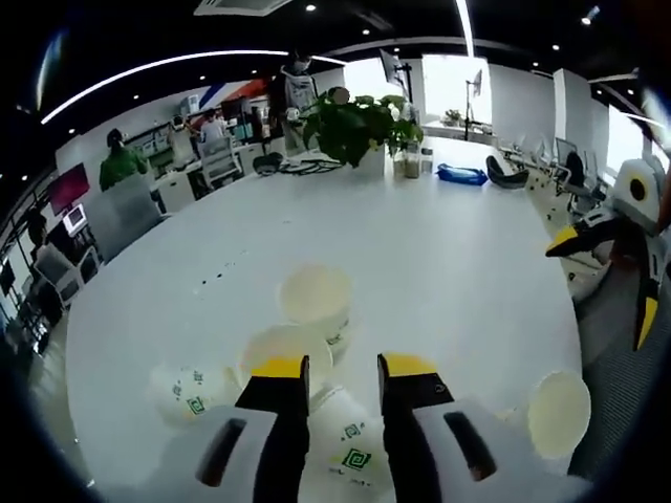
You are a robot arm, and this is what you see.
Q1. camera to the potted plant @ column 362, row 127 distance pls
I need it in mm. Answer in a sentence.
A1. The potted plant @ column 362, row 127 has a depth from the camera of 540 mm.

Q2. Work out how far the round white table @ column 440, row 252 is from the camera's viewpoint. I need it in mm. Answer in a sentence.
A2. The round white table @ column 440, row 252 lies at roughly 354 mm from the camera.

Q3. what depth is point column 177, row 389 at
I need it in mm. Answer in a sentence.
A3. The picture puts point column 177, row 389 at a depth of 129 mm.

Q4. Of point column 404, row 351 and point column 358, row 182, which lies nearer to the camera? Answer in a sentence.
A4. In the depth comparison of point column 404, row 351 and point column 358, row 182, the closer one is point column 404, row 351.

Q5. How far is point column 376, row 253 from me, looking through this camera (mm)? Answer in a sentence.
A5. Measured from the camera, point column 376, row 253 is 371 mm away.

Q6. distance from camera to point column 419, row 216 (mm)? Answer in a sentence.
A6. From the viewpoint of this photo, point column 419, row 216 is 461 mm away.

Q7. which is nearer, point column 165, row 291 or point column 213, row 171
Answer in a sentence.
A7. Measured from the camera, the closer of point column 165, row 291 and point column 213, row 171 is point column 165, row 291.

